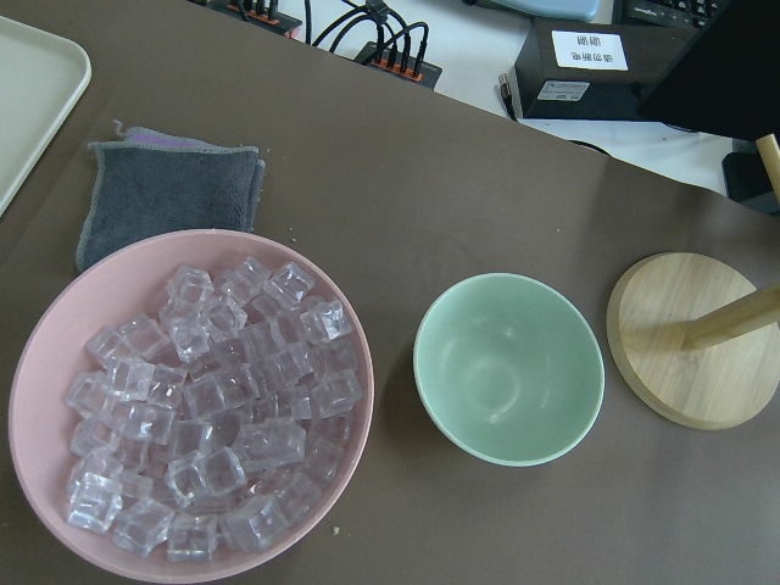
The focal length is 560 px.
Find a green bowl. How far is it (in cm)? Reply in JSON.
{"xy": [507, 356], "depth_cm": 43.2}
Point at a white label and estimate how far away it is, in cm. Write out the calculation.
Pixel: (578, 49)
Opposite edges: (555, 48), (623, 53)
Size in pixels = √((623 − 555)² + (53 − 48)²) = 68 px
Actual size ≈ 7.9 cm
Distance = focal length × actual size / size in pixels = 560 × 7.9 / 68 = 65.1 cm
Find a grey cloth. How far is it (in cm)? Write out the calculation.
Pixel: (155, 189)
Opposite edges: (91, 205), (255, 208)
Size in pixels = √((255 − 91)² + (208 − 205)²) = 164 px
Actual size ≈ 12.5 cm
Distance = focal length × actual size / size in pixels = 560 × 12.5 / 164 = 42.7 cm
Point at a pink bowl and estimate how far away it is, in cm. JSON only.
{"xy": [123, 285], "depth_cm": 35.7}
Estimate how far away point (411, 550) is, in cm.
39.1
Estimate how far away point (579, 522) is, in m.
0.411
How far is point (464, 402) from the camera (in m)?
0.417
